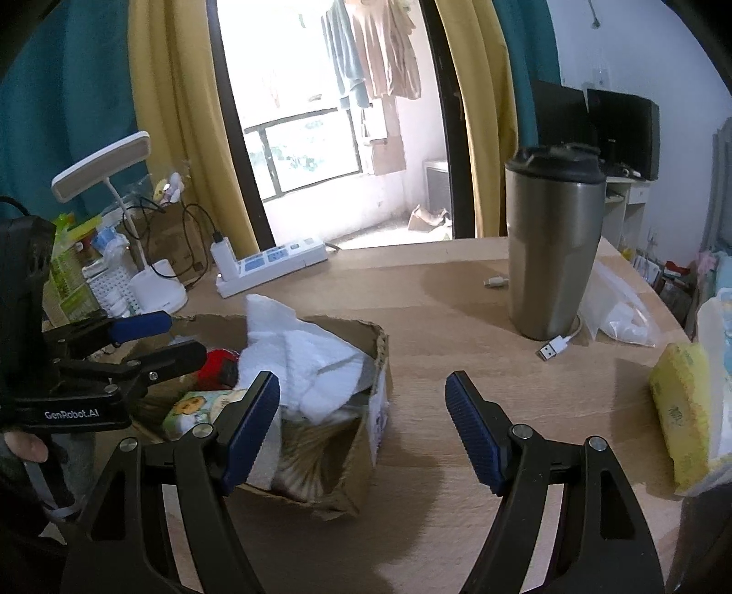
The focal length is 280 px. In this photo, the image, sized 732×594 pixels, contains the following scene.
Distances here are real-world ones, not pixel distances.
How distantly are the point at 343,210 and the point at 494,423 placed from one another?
2.42m

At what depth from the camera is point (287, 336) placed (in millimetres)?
190

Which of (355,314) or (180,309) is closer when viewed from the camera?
(355,314)

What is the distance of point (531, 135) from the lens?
69.9 centimetres

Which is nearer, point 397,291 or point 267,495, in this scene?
point 267,495

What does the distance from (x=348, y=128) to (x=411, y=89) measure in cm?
95.0

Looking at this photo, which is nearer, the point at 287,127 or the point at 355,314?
the point at 355,314

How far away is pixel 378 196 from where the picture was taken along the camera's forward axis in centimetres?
238.4

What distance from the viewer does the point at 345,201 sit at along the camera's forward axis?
231.1 cm

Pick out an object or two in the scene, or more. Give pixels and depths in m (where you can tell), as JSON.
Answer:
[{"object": "plastic bag", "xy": [618, 311]}, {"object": "box", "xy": [380, 393]}, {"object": "USB plug", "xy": [551, 350], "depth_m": 0.207}, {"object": "steel tumbler", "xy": [551, 247], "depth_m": 0.174}, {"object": "red plush", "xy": [220, 366], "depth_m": 0.215}, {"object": "yellow tissue pack", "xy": [682, 421]}]

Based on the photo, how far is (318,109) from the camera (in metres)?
1.82

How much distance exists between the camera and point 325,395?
17.6 cm

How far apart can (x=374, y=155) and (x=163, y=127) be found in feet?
6.55

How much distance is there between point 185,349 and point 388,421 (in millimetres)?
152

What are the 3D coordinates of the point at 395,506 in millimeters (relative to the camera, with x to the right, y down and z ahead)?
(22, 133, 144)

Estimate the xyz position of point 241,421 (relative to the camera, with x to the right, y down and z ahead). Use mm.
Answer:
(-38, 39, 77)

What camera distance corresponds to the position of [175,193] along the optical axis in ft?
1.42

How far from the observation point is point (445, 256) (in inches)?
15.38
